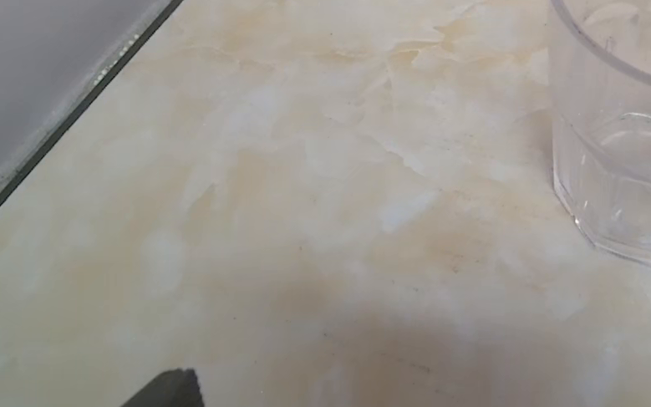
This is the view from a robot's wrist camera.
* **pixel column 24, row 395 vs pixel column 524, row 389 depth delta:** 3.8 centimeters.
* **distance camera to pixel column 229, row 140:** 24.0 centimeters.
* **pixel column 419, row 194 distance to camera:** 20.7 centimeters.
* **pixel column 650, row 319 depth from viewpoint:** 16.5 centimeters.
